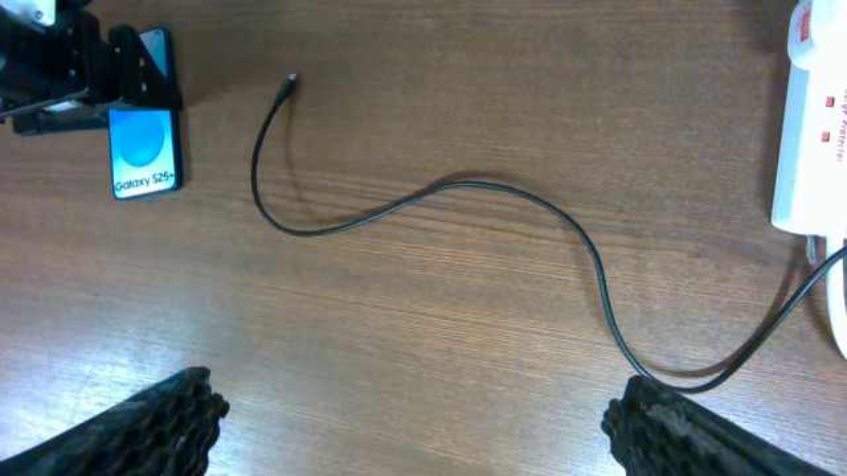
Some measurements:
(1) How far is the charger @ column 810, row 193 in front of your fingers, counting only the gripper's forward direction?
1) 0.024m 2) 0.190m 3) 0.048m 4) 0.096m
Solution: 2
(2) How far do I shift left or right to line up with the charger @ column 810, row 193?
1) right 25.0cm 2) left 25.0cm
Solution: 1
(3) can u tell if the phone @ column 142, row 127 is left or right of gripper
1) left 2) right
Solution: 1
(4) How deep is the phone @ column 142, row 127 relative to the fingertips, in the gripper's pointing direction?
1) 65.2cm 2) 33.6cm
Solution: 2
